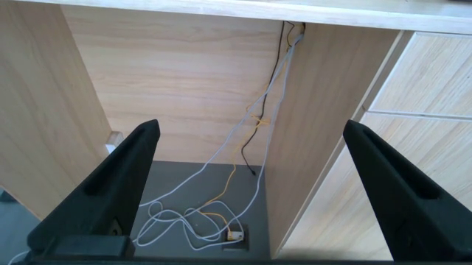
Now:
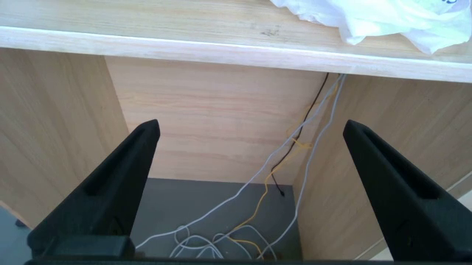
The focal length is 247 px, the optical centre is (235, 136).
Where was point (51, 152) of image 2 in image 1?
[18, 117]
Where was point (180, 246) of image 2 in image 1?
[152, 219]
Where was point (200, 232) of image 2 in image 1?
[173, 207]
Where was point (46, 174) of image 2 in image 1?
[12, 136]
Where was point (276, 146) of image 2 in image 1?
[243, 125]
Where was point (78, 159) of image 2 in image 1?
[47, 128]
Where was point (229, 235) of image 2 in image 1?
[200, 210]
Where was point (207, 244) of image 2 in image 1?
[178, 217]
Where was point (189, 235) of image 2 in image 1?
[162, 210]
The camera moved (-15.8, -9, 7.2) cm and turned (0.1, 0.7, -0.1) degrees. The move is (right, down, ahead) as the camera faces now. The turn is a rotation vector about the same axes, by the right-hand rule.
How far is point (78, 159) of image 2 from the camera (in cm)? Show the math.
Same point in image 1: (47, 128)
Lens distortion: small
Without the rotation = (47, 128) rotated by (-0.1, -0.7, 0.1) degrees = (42, 128)
Parallax in x = 42 - 78 = -36 px
Pixels from centre = 42 - 235 = -193 px
Depth = (focal length × move right - pixels from centre × move ahead) / parallax = (247 × (-15.8) - (-193) × 7.2) / (-36) = (-3902.6 - (-1389.6)) / (-36) = -2513 / (-36) = 69.8 cm
